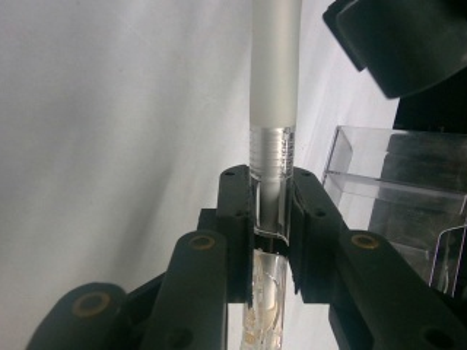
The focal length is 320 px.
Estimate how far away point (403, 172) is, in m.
0.225
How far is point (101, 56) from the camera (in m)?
0.091
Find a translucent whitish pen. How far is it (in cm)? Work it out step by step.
Location: (286, 31)
Opposite edges: (251, 174), (291, 175)
Apparent span = sqrt((291 - 251)^2 + (175 - 174)^2) = 40 px
Physical span: about 1.1 cm
Depth = focal length * physical span / apparent span = 320 * 1.1 / 40 = 8.8 cm
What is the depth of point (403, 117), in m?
1.400
